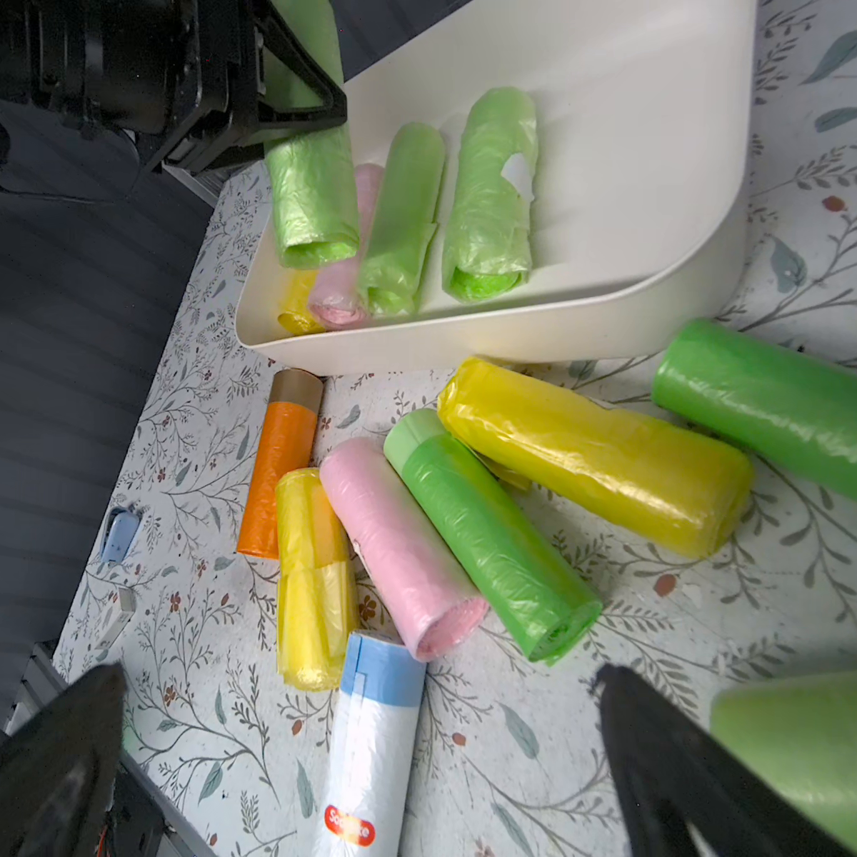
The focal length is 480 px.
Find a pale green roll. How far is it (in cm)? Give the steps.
Position in the image: (403, 221)
Edges: (382, 314), (428, 126)
Span in the image = √((428 - 382)² + (314 - 126)²) = 194 px
Real span ≈ 15.1 cm
Depth = focal length × real span / span in the image = 480 × 15.1 / 194 = 37.4 cm
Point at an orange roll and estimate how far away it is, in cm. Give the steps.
Position in the image: (293, 403)
Edges: (261, 558), (301, 371)
Span in the image = √((301 - 261)² + (558 - 371)²) = 191 px
Real span ≈ 14.6 cm
Depth = focal length × real span / span in the image = 480 × 14.6 / 191 = 36.7 cm
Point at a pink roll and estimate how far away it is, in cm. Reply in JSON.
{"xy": [436, 605], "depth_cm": 24.5}
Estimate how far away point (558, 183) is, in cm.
34.2
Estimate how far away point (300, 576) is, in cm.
31.3
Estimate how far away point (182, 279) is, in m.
0.810
